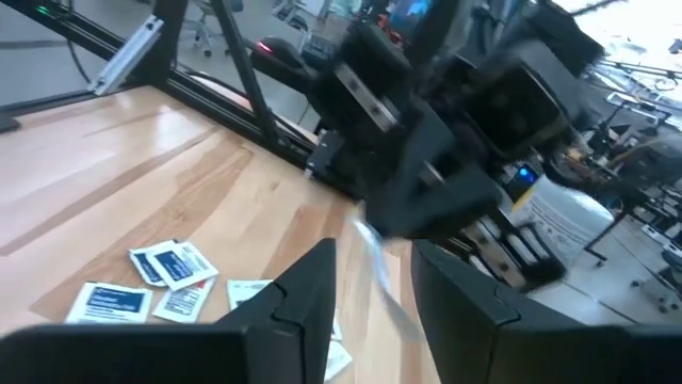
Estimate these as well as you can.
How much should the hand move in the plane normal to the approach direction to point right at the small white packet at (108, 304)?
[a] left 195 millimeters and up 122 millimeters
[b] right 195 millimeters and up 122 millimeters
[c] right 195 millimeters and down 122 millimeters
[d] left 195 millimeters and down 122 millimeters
d
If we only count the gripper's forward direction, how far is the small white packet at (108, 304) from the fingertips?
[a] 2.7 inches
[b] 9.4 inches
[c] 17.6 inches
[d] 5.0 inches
d
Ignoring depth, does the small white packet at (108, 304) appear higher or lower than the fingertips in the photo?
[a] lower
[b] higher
a
